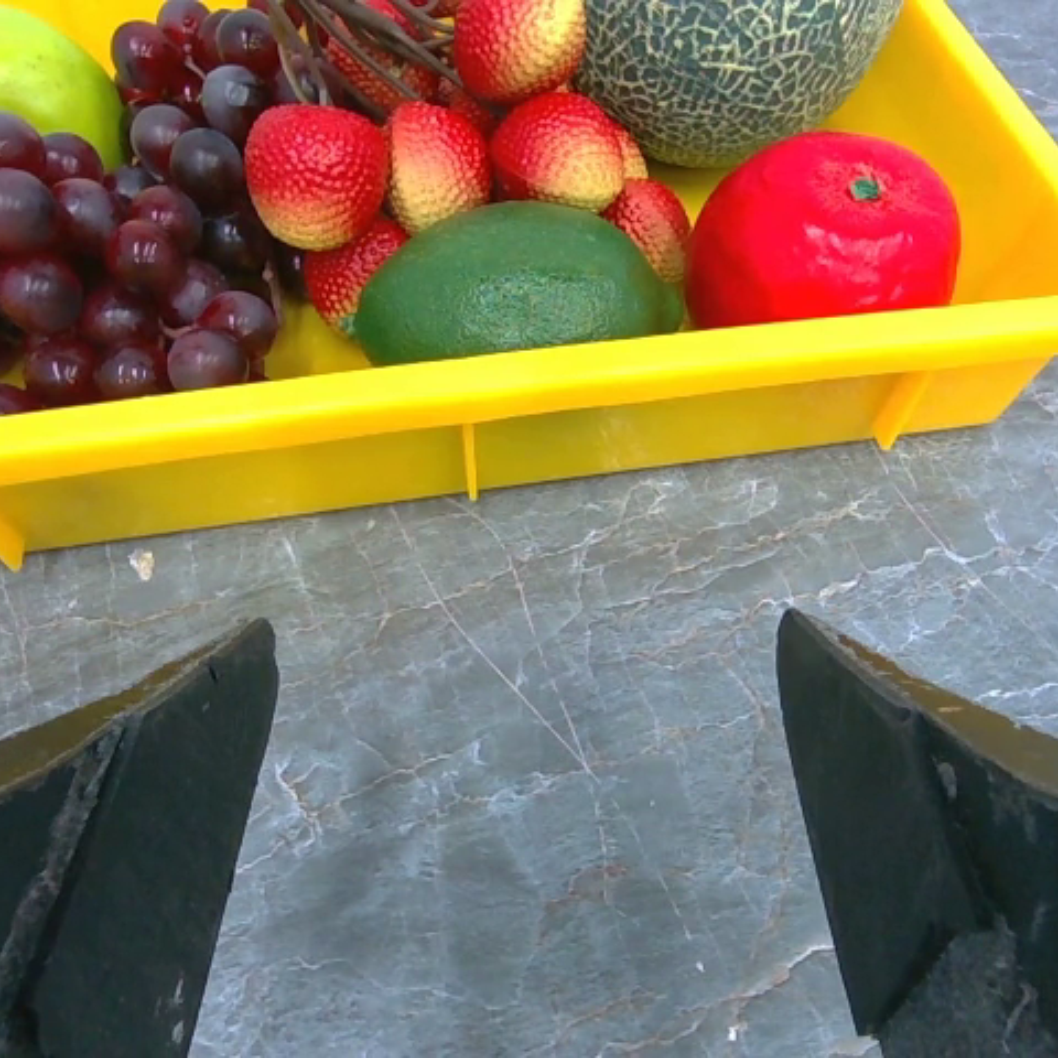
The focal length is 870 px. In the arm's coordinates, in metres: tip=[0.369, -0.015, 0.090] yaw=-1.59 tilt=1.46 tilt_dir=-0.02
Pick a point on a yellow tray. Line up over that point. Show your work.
Yellow tray: at (452, 417)
Where the gripper would land: (526, 785)
Gap right in the picture ≈ -0.017 m
Gap up in the picture ≈ 0.071 m
Picture right, in the arm's axes = (cos(yaw), sin(yaw)) = (cos(-1.59), sin(-1.59)) = (-0.019, -1.000)
Picture up, in the arm's axes = (-sin(yaw), cos(yaw)) = (1.000, -0.019)
Move = gap right × picture right + gap up × picture up = -0.017 × (-0.019, -1.000) + 0.071 × (1.000, -0.019) = (0.071, 0.016) m
Target = tip + move = (0.369, -0.015) + (0.071, 0.016) = (0.440, 0.001) m
Length of the move = √(0.071² + 0.016²) = 0.073 m
Lined up before the move (within 0.02 m)? 0.073 ≥ 0.02, so no
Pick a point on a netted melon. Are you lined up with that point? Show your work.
Netted melon: at (708, 78)
Where the gripper would land: (526, 785)
Gap right in the picture ≈ 0.056 m
Gap up in the picture ≈ 0.198 m
Picture right, in the arm's axes = (cos(yaw), sin(yaw)) = (cos(-1.59), sin(-1.59)) = (-0.019, -1.000)
Picture up, in the arm's axes = (-sin(yaw), cos(yaw)) = (1.000, -0.019)
Move = gap right × picture right + gap up × picture up = 0.056 × (-0.019, -1.000) + 0.198 × (1.000, -0.019) = (0.197, -0.060) m
Target = tip + move = (0.369, -0.015) + (0.197, -0.060) = (0.566, -0.075) m
Length of the move = √(0.197² + (-0.060)²) = 0.206 m
Lined up (within 0.02 m)? 0.206 ≥ 0.02, so no
